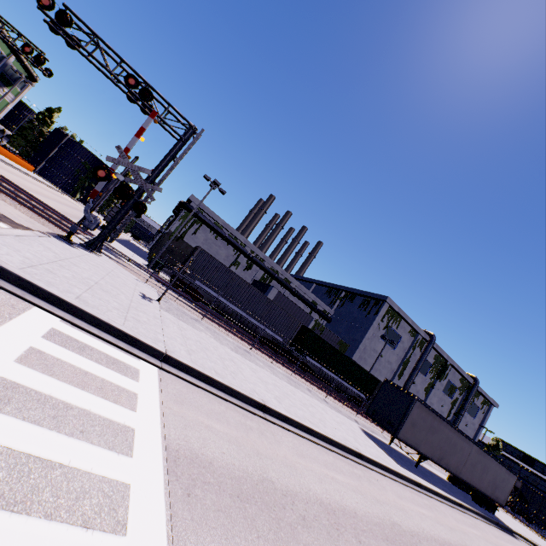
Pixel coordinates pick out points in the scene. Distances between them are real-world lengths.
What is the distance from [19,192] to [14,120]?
74.5 metres

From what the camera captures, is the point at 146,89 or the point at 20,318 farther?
the point at 146,89

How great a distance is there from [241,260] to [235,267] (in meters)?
1.50

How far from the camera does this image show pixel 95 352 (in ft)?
17.9

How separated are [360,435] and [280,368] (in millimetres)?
6897

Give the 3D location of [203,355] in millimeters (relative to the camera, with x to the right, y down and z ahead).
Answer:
(-2404, 2846, 9438)

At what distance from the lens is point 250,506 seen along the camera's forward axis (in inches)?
165

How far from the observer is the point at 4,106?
48.4 meters

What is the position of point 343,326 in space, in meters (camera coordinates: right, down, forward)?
(11.83, 8.96, 45.88)

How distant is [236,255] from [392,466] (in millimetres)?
33328

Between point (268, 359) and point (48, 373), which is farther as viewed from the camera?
point (268, 359)

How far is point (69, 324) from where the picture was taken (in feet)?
19.2

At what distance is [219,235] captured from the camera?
3916 cm

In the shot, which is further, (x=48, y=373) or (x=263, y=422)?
(x=263, y=422)

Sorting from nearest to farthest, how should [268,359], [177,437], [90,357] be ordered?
[177,437], [90,357], [268,359]

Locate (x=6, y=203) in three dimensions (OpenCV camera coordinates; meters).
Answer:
(-12.73, -3.32, 13.04)

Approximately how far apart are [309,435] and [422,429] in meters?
12.3

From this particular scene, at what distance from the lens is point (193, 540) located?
3.04m

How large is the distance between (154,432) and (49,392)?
1.62 m

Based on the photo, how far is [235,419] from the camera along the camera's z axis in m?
6.91

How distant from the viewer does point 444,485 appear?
18.9 m

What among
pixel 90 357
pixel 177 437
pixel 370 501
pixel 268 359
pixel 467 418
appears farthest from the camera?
pixel 467 418

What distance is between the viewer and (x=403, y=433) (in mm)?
16781
